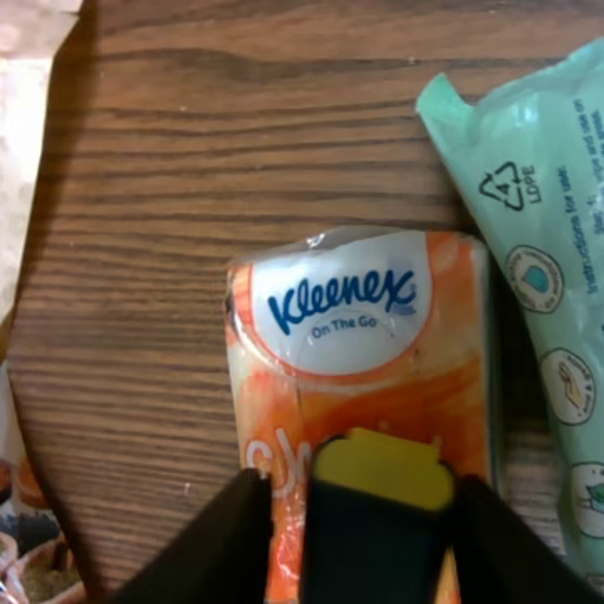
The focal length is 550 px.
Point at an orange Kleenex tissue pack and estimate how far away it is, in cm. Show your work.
Pixel: (358, 307)
Edge pixels: (238, 419), (494, 404)
Size in the image = √((494 - 238)² + (419 - 404)²) = 256 px
Real size ≈ 5.0 cm
Distance = focal length × real size / size in the image = 550 × 5.0 / 256 = 10.7 cm
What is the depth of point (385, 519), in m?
0.081
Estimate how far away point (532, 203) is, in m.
0.096
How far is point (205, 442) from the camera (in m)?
0.141
